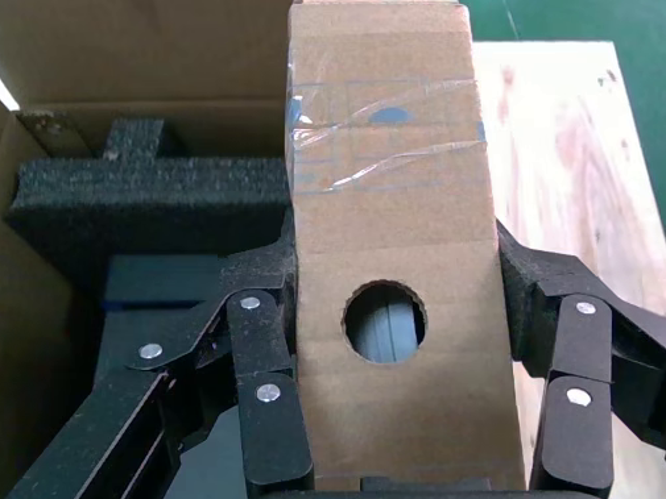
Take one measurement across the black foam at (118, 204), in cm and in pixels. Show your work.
True size ≈ 19.6 cm
Endpoints: (21, 234), (272, 158)
Size in pixels = sqrt((272 - 21)^2 + (234 - 158)^2) = 262 px
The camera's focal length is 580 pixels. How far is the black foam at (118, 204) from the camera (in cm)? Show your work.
Depth = focal length * true size / size in pixels = 580 * 19.6 / 262 = 43.4 cm
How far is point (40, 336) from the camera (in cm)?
44.9
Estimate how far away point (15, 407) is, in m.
0.418
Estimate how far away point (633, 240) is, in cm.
119.8
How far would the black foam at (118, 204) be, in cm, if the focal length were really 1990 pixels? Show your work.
Depth = focal length * true size / size in pixels = 1990 * 19.6 / 262 = 148.9 cm
